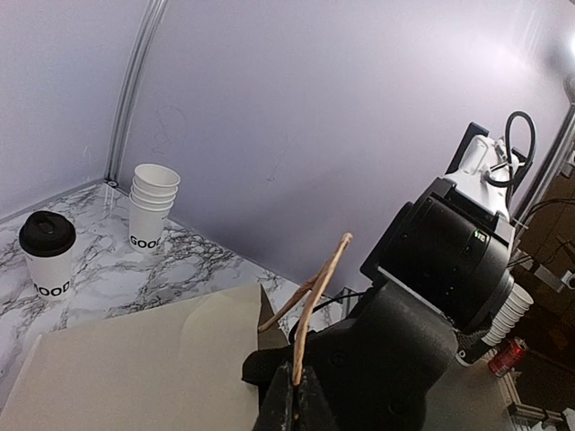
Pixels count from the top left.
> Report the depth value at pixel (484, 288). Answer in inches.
~5.6 inches
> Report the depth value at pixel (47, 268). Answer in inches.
~12.8 inches
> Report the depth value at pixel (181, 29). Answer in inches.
~24.0 inches
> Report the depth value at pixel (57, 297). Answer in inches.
~14.4 inches
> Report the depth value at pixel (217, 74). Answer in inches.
~25.0 inches
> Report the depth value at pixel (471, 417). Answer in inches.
~18.8 inches
